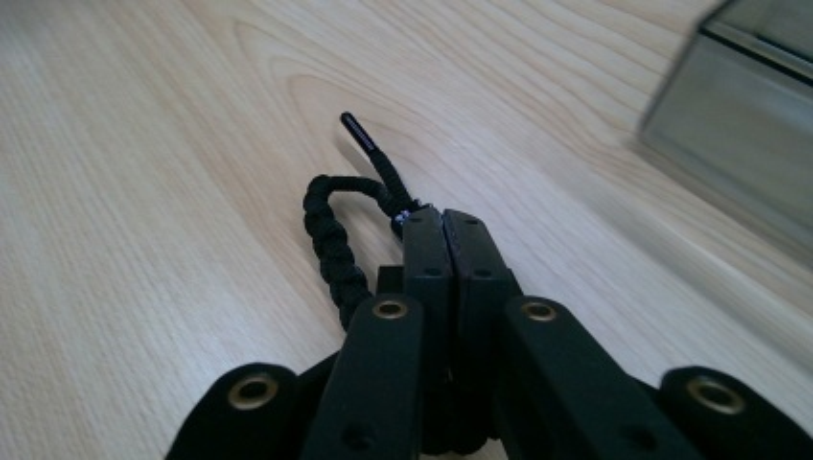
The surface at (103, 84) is zero centimetres above the work surface.
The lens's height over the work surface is eleven centimetres.
